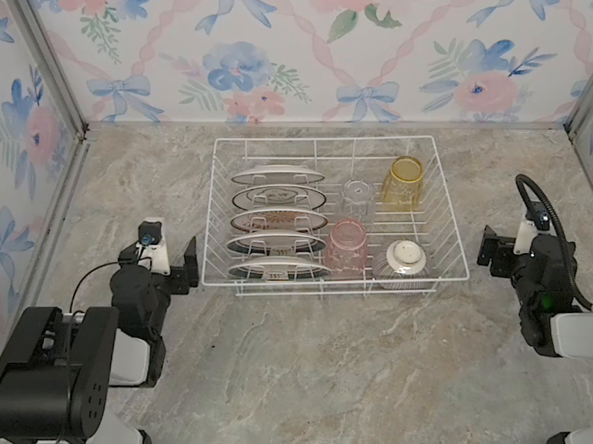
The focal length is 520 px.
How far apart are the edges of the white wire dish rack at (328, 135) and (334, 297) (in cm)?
39.4
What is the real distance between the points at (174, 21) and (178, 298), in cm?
55.1
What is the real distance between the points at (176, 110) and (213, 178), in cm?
32.0
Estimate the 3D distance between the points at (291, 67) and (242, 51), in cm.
11.4
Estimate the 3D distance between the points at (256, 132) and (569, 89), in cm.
72.8
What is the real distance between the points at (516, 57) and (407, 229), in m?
0.453
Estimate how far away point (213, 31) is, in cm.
107.3
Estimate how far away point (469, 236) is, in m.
1.039
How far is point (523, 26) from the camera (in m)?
1.064
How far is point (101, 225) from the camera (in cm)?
105.4
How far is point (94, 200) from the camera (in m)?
1.099
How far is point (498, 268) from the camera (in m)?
0.874
